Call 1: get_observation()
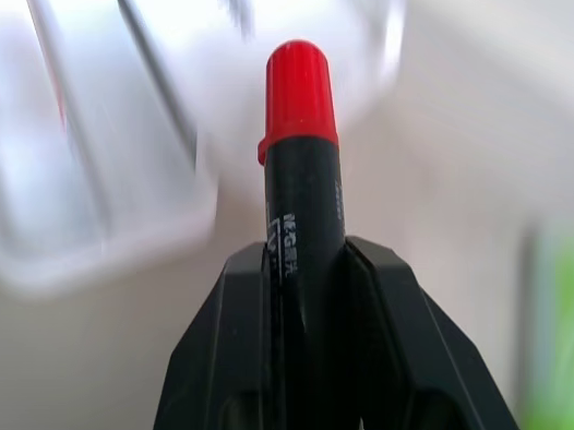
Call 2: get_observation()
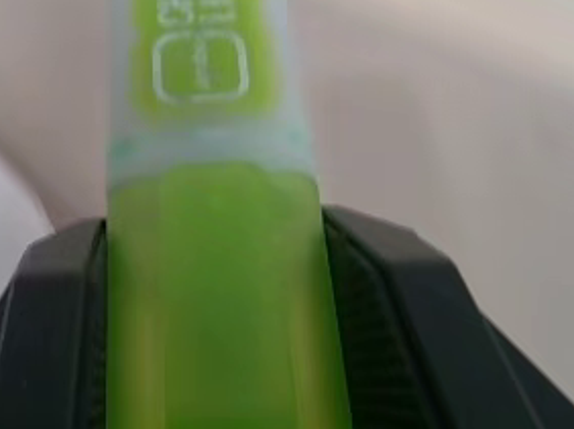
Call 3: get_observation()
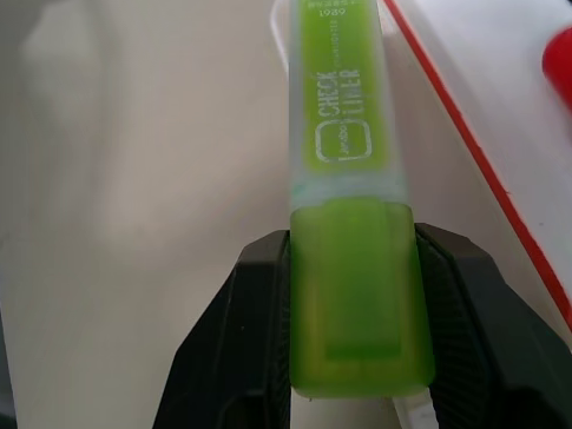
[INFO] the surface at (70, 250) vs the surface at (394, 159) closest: surface at (394, 159)
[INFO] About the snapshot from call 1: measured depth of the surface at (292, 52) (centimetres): 11
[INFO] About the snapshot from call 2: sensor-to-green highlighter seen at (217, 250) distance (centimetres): 9
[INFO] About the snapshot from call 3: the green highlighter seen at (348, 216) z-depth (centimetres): 9
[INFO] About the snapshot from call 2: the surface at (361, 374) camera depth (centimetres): 8
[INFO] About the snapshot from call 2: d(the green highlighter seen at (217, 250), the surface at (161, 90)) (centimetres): 2
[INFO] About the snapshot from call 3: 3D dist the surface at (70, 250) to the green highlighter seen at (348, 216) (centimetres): 12
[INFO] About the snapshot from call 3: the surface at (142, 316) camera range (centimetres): 15
